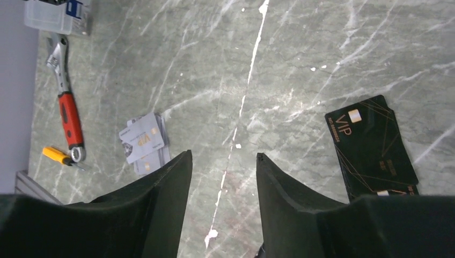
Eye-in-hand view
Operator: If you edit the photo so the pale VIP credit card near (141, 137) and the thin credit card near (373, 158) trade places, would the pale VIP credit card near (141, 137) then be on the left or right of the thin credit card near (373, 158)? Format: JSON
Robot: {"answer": "right"}
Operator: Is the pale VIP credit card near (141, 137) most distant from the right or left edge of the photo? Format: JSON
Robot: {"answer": "right"}
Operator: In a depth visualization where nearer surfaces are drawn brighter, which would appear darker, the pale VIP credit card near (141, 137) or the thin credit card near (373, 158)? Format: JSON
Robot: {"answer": "the pale VIP credit card"}
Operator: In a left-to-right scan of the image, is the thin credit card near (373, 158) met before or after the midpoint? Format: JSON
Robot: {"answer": "after"}
